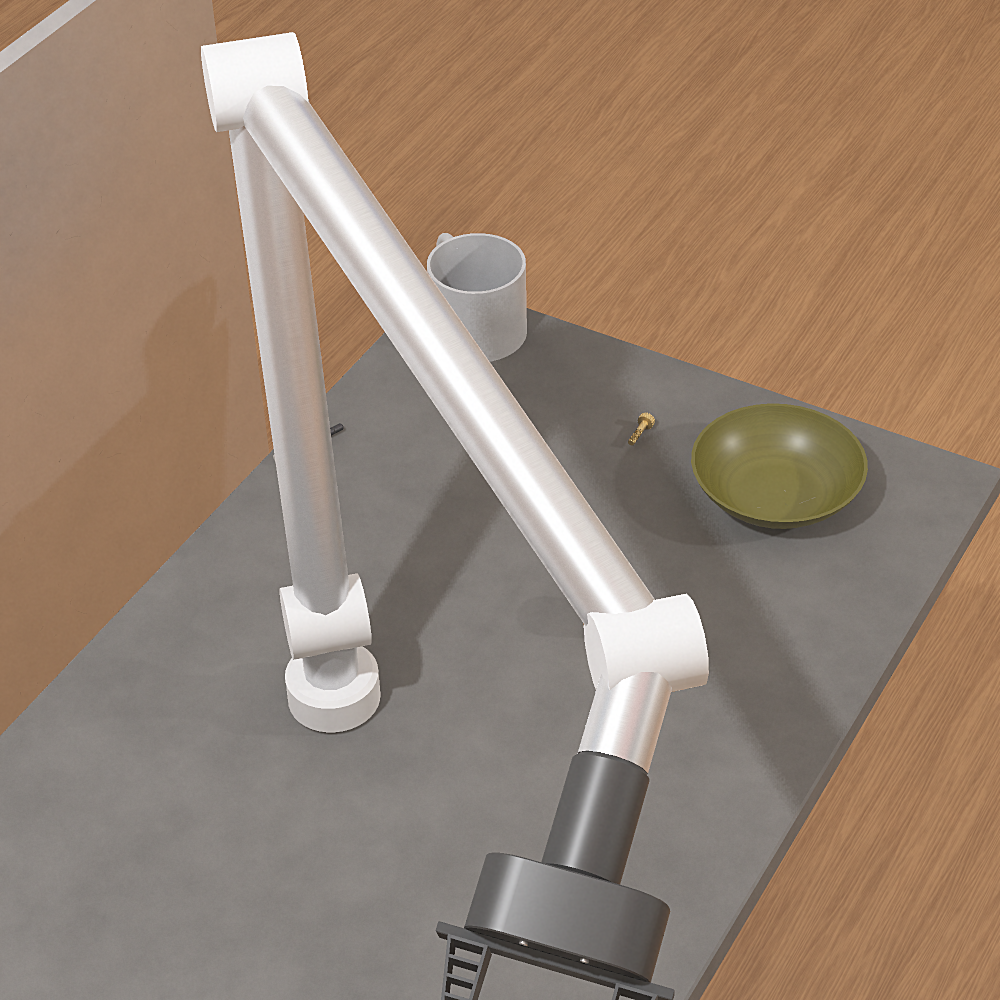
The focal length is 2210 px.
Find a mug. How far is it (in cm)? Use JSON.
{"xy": [478, 272], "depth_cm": 202.0}
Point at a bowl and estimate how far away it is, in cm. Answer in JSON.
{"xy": [779, 465], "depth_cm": 186.9}
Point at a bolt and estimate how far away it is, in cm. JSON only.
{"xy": [643, 425], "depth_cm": 190.2}
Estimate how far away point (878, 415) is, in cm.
311.1
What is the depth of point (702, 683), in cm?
125.7
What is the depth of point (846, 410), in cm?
312.0
